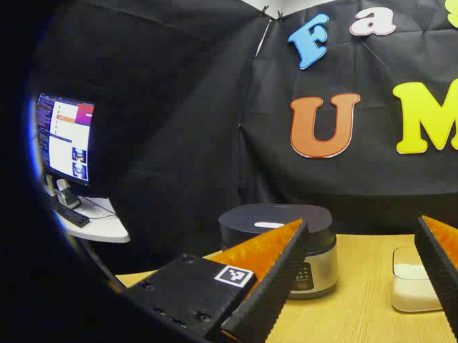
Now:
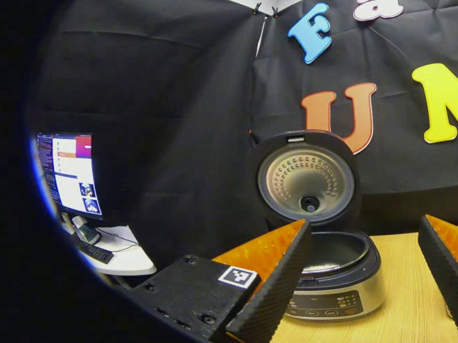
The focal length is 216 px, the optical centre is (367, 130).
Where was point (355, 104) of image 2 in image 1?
[338, 111]
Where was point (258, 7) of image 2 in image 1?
[265, 9]
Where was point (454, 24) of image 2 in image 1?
[440, 46]
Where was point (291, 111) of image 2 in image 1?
[280, 111]
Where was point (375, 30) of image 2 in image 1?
[366, 45]
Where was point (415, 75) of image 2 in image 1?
[396, 91]
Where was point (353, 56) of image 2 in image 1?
[343, 68]
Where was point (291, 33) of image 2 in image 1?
[291, 38]
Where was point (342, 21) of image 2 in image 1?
[339, 33]
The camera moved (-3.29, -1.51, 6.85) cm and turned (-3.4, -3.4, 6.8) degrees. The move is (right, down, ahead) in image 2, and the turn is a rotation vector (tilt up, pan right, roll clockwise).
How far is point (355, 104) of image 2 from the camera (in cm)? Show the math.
In image 1: (338, 111)
Lens distortion: small
With the camera's turn undone = (338, 111) rotated by (3.4, 3.4, -6.8) degrees = (348, 101)
Parallax in x = 348 - 355 = -7 px, too small to triangulate
Depth by eye ≈ 78.9 cm
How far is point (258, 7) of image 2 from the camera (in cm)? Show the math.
In image 1: (265, 9)
Lens distortion: too large to triangulate
Depth by eye ≈ 100.0 cm
